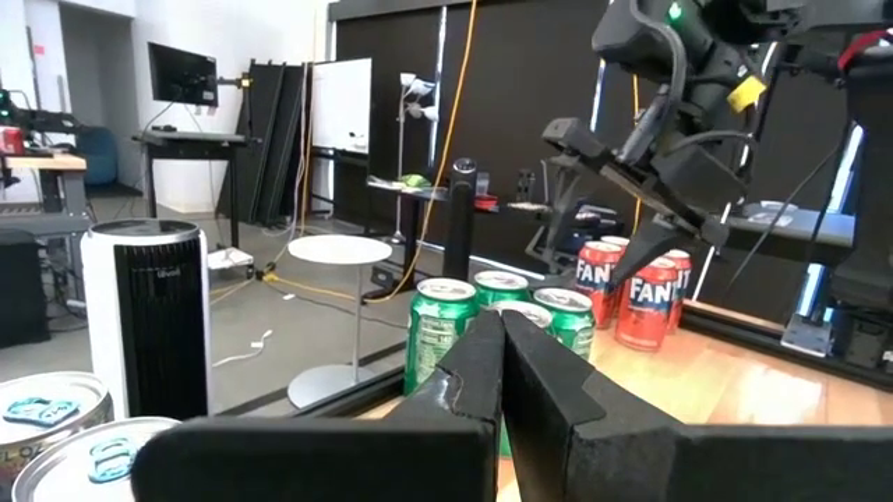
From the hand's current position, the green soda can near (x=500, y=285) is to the right.
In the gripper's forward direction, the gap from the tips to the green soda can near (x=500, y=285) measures 30cm.
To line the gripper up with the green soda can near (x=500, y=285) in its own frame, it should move 4cm to the right and 12cm down.
